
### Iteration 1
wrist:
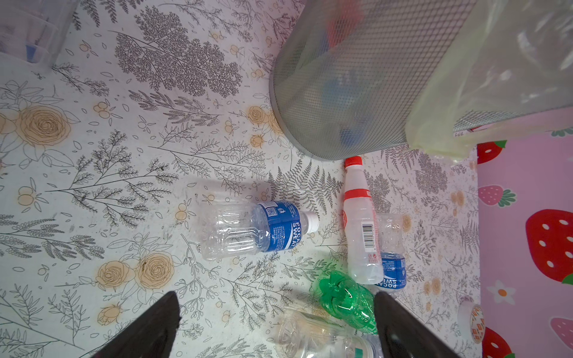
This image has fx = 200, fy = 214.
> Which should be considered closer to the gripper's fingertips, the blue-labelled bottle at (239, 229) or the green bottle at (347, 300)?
The blue-labelled bottle.

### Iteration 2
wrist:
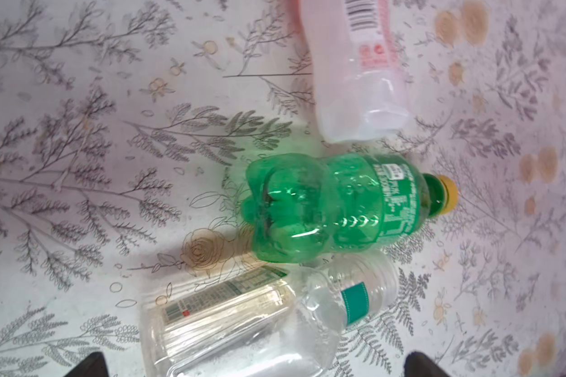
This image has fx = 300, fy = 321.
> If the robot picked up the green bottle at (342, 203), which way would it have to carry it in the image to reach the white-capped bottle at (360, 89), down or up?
Up.
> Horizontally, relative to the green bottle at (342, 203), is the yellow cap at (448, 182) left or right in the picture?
Right.
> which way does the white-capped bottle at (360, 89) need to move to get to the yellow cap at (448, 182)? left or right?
Right.
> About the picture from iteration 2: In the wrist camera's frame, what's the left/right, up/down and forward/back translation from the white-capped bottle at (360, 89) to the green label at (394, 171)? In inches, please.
Right 1.0 inches; down 1.7 inches; forward 0.6 inches.
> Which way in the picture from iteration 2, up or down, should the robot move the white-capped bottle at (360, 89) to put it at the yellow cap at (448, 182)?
Down.
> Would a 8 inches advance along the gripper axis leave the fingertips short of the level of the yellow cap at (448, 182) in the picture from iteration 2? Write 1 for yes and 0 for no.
0
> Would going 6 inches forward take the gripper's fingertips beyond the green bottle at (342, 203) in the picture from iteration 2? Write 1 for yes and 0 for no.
1
